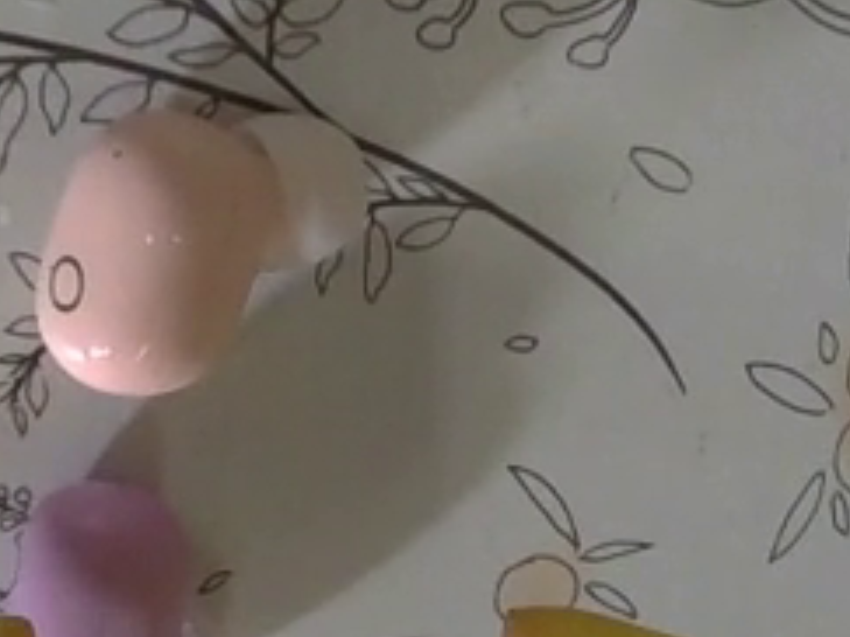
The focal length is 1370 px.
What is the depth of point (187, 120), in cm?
10.1
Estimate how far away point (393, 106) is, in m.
0.113
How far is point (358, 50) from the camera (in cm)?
11.1
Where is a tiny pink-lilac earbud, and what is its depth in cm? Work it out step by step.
Pixel: (183, 208)
Edges: (54, 348), (297, 117)
Apparent span = sqrt((297 - 54)^2 + (348 - 117)^2) = 335 px
Actual span: about 2.5 cm
Distance from the camera = focal length * actual span / apparent span = 1370 * 2.5 / 335 = 10.2 cm
